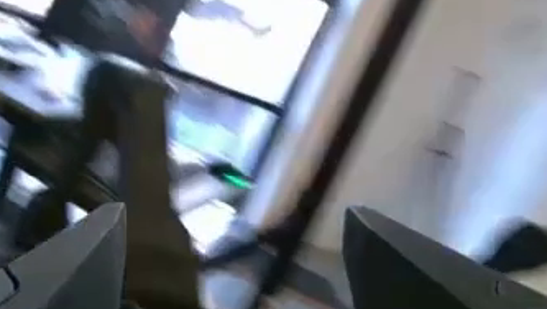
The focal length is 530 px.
Compute the norm of the vector from the surface at (303,135) to the surface at (307,27). [metres] 0.77 metres
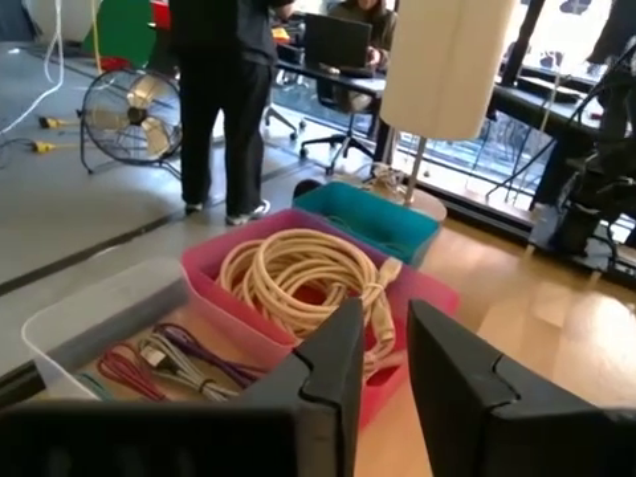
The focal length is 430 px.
Compute the norm of the vector from the surface at (121,33) to the surface at (200,215). [metres] 2.18 metres
